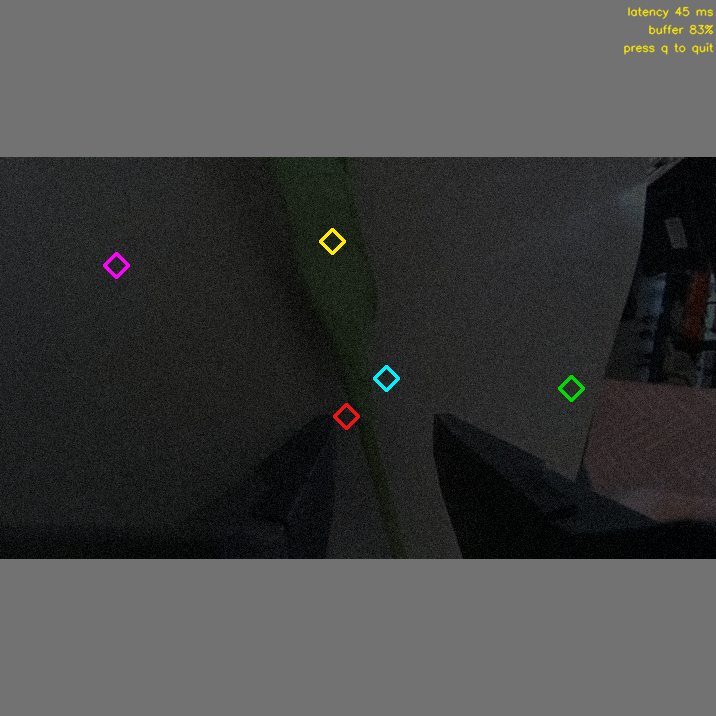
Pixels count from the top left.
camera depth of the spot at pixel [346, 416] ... 11.1 centimetres
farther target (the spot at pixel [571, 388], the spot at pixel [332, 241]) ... The spot at pixel [571, 388]
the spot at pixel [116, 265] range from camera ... 7.4 centimetres
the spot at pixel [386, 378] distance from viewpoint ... 12.2 centimetres
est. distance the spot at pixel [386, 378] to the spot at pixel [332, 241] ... 4.5 centimetres
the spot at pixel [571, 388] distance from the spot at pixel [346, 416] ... 14.6 centimetres
